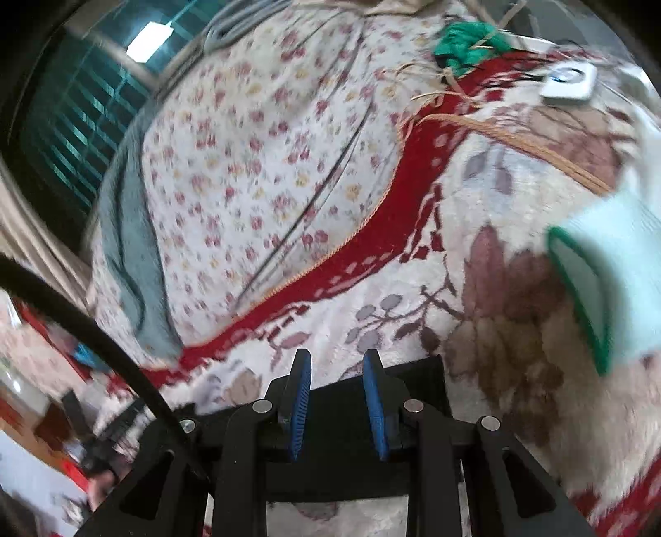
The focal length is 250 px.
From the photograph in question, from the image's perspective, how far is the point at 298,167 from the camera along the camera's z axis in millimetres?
425

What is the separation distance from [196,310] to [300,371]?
58.0 centimetres

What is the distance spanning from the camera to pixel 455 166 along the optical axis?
0.21 m

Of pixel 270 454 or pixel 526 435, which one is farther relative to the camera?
pixel 526 435

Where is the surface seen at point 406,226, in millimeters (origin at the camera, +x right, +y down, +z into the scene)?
(105, -95, 343)

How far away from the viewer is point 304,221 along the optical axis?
0.44 meters

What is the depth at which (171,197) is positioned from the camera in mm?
496

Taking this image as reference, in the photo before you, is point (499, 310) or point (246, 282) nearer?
point (499, 310)

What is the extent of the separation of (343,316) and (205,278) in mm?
394

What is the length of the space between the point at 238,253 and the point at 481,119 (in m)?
0.48

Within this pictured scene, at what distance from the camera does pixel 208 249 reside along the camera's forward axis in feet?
1.71

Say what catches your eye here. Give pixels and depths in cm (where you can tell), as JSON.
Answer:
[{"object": "blanket", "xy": [475, 314], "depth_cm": 20.1}, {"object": "black pants", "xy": [417, 376], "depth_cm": 17.7}, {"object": "pale green folded cloth", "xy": [612, 281]}]

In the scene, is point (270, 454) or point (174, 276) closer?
point (270, 454)

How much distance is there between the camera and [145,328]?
0.65m

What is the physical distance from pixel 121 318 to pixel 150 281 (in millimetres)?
346

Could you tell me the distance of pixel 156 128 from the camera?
42.3cm

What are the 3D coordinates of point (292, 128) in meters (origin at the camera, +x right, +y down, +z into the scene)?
(-0.079, -0.330, 0.427)

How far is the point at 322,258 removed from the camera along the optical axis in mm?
472
